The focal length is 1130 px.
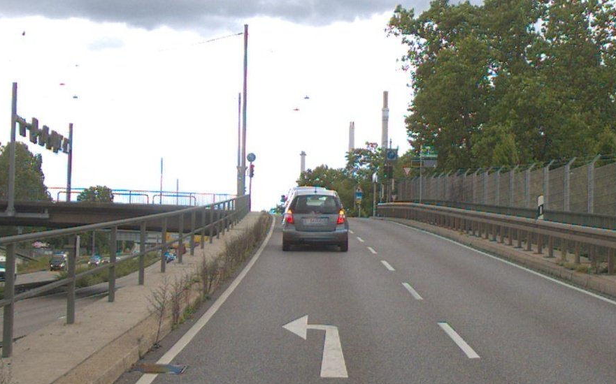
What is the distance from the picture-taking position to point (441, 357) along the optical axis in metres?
11.5

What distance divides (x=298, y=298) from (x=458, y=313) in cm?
285

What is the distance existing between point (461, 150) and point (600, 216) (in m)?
36.2

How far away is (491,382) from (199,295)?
286 inches

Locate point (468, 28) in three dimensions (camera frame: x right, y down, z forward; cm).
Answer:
(902, -877, 6319)

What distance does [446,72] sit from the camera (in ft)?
193

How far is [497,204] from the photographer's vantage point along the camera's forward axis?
127 ft

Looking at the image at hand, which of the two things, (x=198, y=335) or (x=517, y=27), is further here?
(x=517, y=27)

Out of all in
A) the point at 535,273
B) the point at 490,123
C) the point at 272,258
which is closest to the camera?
the point at 535,273

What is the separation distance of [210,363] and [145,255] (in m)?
6.66

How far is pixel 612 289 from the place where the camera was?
60.6 feet

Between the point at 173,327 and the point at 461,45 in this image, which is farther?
the point at 461,45

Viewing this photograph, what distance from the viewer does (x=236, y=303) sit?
16677 millimetres

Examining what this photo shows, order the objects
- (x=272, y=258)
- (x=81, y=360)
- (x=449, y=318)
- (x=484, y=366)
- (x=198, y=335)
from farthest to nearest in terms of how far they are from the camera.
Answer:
(x=272, y=258)
(x=449, y=318)
(x=198, y=335)
(x=484, y=366)
(x=81, y=360)

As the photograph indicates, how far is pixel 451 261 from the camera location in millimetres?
26648

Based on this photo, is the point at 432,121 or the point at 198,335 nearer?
the point at 198,335

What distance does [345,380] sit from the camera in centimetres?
983

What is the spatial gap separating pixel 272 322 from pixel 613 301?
6.08 meters

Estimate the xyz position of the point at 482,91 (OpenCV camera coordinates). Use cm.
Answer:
(941, -519, 6042)

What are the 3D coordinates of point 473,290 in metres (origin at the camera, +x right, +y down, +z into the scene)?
(2.80, 1.59, 18.91)

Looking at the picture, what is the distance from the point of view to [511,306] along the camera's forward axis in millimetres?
16394

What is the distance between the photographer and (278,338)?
12.7m

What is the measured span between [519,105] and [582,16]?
1590cm
